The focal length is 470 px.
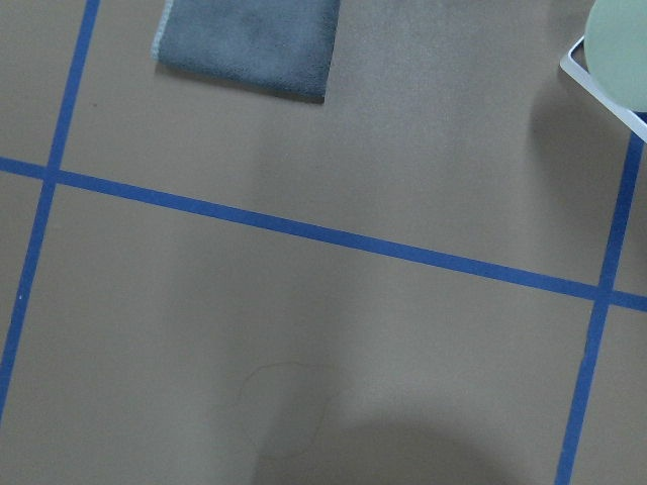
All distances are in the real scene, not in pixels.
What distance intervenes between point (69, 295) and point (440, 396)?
0.906ft

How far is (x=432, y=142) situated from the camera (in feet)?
1.074

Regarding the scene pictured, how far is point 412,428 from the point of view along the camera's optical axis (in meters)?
0.325

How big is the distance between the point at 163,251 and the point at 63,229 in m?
0.077

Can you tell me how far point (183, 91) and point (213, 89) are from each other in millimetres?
22

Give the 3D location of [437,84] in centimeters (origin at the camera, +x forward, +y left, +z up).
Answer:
(32.8, -7.9, 11.0)

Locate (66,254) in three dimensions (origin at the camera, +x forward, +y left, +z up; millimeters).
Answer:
(342, 190, -10)

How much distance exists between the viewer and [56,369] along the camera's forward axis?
0.341 meters

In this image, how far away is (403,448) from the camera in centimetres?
32.5

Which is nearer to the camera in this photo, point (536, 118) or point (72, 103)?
point (536, 118)

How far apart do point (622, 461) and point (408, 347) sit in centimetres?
16.2

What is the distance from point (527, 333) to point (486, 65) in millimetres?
189

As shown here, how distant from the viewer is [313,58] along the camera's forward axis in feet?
1.071

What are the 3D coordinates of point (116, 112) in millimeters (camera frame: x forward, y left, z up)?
(342, 152, 94)

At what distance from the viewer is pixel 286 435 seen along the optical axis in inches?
12.99

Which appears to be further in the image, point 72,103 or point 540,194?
point 72,103

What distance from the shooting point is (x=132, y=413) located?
0.337 meters

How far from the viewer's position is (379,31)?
331mm

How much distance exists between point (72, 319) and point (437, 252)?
0.268 meters

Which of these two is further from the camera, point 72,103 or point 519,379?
point 72,103

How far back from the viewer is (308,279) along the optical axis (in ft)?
1.087
